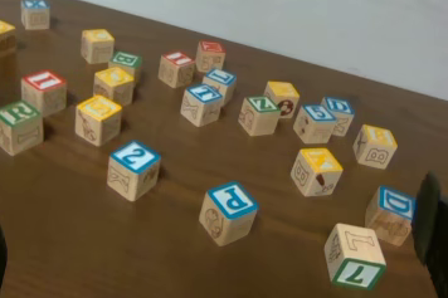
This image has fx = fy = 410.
### how far in front of the tool tip is the plain-sided cube at pixel x=352, y=253, along the approach
No need to be exact.
137 millimetres

### Does aligning the hand with the yellow-faced cube at pixel x=375, y=142 involve moving right? Reply YES or NO.
YES

### To center the plain-sided cube at pixel x=352, y=253 on the gripper's axis, what sideways and vertical motion is required? No need to be exact.
Right by 102 millimetres, down by 145 millimetres

### Compute the distance along the gripper's forward axis from the finger tips to the yellow-faced cube at pixel x=375, y=142. No need to be exact.
280 millimetres

